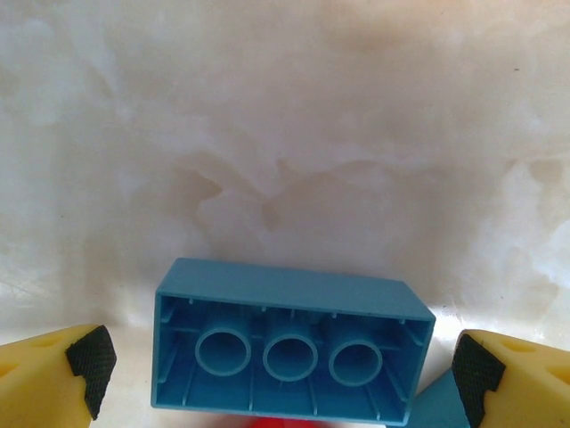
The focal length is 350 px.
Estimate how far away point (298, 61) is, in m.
0.087
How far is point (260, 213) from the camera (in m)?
0.096
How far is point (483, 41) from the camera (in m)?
0.087
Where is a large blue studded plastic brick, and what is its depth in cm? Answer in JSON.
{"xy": [258, 341], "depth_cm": 9.2}
